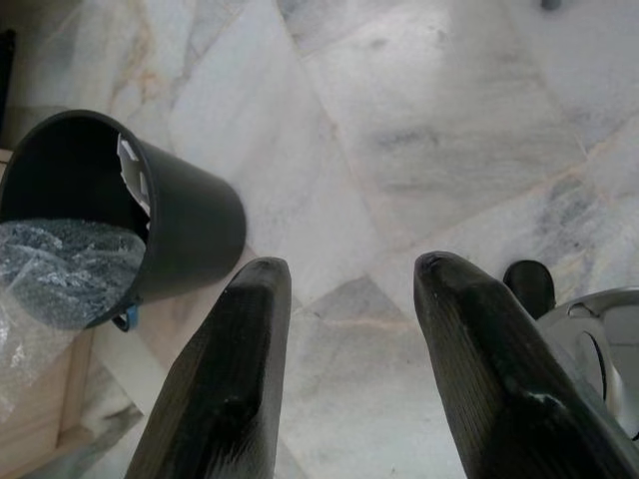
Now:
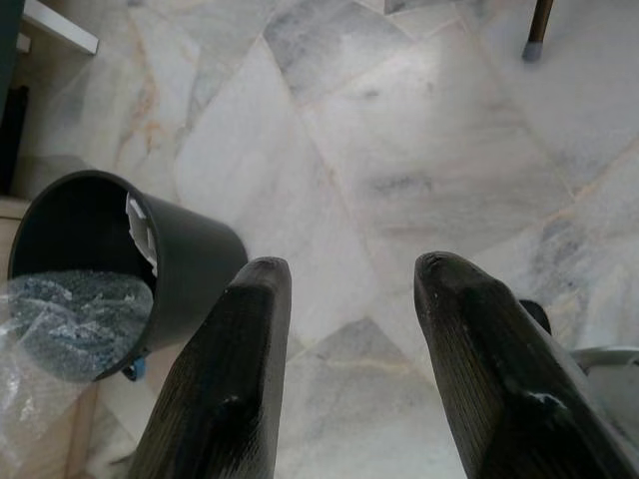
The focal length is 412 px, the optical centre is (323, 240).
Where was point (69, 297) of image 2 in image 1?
[59, 246]
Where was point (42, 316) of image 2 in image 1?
[31, 263]
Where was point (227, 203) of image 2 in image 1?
[224, 156]
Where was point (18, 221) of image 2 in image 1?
[4, 164]
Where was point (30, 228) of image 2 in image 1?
[18, 170]
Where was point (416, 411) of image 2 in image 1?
[413, 370]
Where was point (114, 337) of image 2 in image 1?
[106, 287]
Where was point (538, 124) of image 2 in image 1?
[553, 77]
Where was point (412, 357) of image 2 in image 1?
[411, 317]
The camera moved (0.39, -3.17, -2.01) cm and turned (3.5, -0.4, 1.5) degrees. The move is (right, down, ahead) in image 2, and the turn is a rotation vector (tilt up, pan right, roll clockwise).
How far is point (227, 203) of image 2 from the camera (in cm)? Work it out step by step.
In image 1: (224, 156)
Lens distortion: small
Corrected for the turn = (224, 156) rotated by (-3.5, 0.4, -1.5) degrees = (226, 185)
Shift in y = 185 − 203 = -18 px
Pixels from centre = 185 − 240 = -55 px
Depth = (focal length × move down − pixels from centre × move ahead) / shift = (412 × (-3.17) − (-55) × (-2.01)) / (-18) = (-1306.04 − 110.55) / (-18) = -1416.59 / (-18) = 78.7 cm
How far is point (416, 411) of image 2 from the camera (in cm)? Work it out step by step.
In image 1: (413, 370)
Lens distortion: small
Corrected for the turn = (413, 370) rotated by (-3.5, 0.4, -1.5) degrees = (422, 396)
Shift in y = 396 − 411 = -15 px
Pixels from centre = 396 − 240 = 156 px
Depth = (focal length × move down − pixels from centre × move ahead) / shift = (412 × (-3.17) − 156 × (-2.01)) / (-15) = (-1306.04 − (-313.56)) / (-15) = -992.48 / (-15) = 66.2 cm
